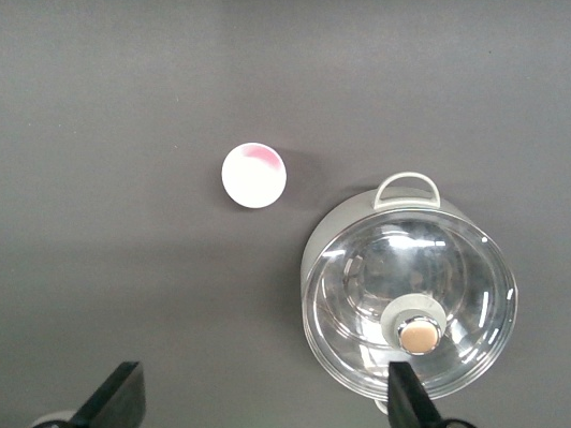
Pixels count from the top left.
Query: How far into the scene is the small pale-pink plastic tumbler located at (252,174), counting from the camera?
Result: 55cm.
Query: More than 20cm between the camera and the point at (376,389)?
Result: Yes.
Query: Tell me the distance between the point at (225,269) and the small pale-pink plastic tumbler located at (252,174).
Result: 15cm.
